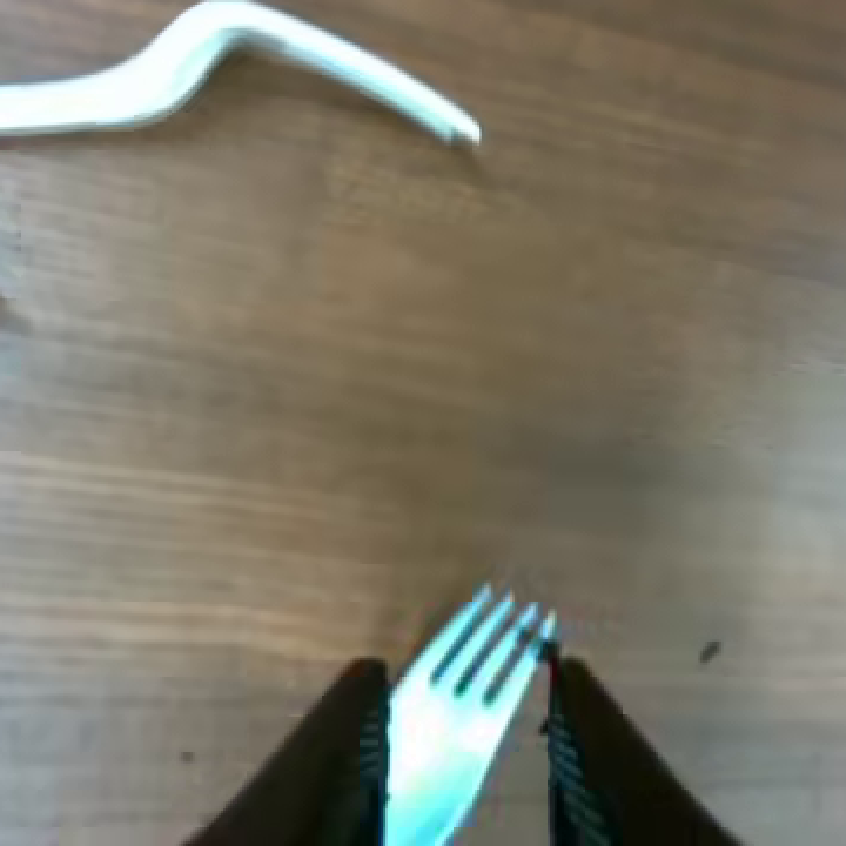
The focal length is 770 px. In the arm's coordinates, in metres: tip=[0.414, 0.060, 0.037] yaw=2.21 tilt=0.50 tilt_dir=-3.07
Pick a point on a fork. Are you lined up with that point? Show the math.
Fork: pixel (454, 703)
Spot straight below the gripper: (389, 586)
Error right in the picture ~ 0.014 m
Error up in the picture ~ -0.025 m
Picture right, in the arm's axes = (cos(yaw), sin(yaw)) = (cos(2.21), sin(2.21)) = (-0.597, 0.803)
Picture up, in the arm's axes = (-sin(yaw), cos(yaw)) = (-0.803, -0.597)
Move = error right * picture right + error up * picture up = 0.014 * (-0.597, 0.803) + (-0.025) * (-0.803, -0.597) = (0.012, 0.026) m
Target = tip + move = (0.414, 0.060) + (0.012, 0.026) = (0.426, 0.086) m
Distance to move = sqrt(0.012**2 + 0.026**2) = 0.029 m
Lined up (within 0.02 m)? 0.029 >= 0.02, so no
